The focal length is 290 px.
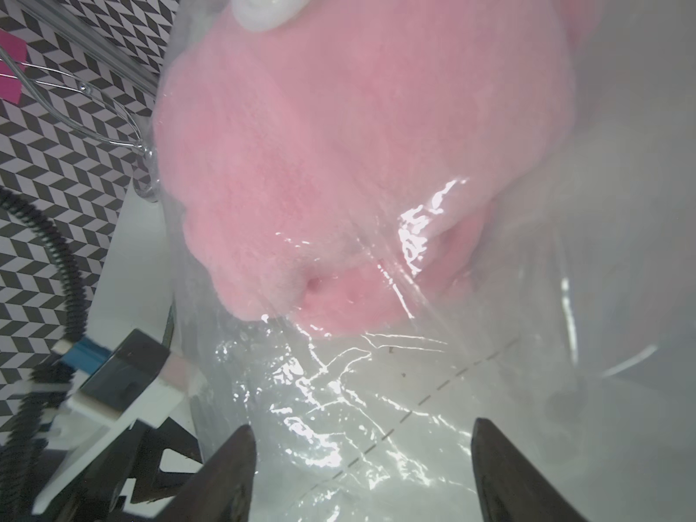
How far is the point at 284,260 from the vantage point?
12.3cm

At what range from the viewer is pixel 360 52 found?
9.0cm

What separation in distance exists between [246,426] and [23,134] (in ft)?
2.237

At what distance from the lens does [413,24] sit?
3.36 inches

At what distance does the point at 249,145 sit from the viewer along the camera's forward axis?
0.112m

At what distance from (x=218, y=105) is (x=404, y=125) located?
0.247 feet

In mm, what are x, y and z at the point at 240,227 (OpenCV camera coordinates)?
(-47, -13, 124)

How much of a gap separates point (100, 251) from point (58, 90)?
0.894ft

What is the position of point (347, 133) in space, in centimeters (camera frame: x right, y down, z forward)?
(-0.1, -4.0, 10.0)

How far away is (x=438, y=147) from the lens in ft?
0.319

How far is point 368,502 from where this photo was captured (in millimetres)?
173

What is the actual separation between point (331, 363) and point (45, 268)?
0.609 m

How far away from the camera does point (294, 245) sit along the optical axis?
0.119m

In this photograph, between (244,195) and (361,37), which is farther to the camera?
(244,195)

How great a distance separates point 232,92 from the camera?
111 mm

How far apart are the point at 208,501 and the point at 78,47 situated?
0.762 meters

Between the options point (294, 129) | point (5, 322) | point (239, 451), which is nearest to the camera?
point (239, 451)

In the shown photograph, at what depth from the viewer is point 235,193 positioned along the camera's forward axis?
0.120 m

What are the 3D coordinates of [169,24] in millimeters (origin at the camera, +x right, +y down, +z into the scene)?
(-306, -376, 478)

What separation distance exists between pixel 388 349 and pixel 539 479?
10.9 cm

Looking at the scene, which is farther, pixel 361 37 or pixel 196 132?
pixel 196 132

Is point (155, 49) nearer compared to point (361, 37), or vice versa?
point (361, 37)

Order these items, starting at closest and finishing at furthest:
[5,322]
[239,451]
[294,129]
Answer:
[239,451] < [294,129] < [5,322]
